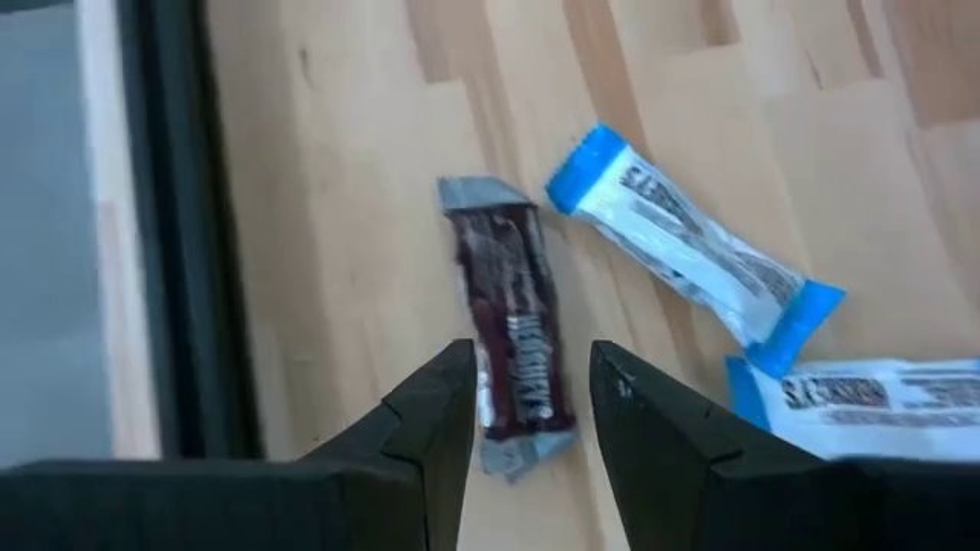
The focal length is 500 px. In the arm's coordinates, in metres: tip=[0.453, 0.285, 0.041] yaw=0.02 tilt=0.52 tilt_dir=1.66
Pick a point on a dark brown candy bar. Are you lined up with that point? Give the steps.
Dark brown candy bar: pixel (525, 412)
Going straight down, the gripper lands at: (533, 366)
Error right in the picture ≈ -0.002 m
Error up in the picture ≈ -0.013 m
Picture right, in the arm's axes = (cos(yaw), sin(yaw)) = (cos(0.02), sin(0.02)) = (1.000, 0.020)
Picture up, in the arm's axes = (-sin(yaw), cos(yaw)) = (-0.020, 1.000)
Move = error right × picture right + error up × picture up = -0.002 × (1.000, 0.020) + (-0.013) × (-0.020, 1.000) = (-0.002, -0.013) m
Target = tip + move = (0.453, 0.285) + (-0.002, -0.013) = (0.451, 0.272) m
Distance to move = √((-0.002)² + (-0.013)²) = 0.013 m
Lined up (within 0.02 m)? 0.013 < 0.02, so yes
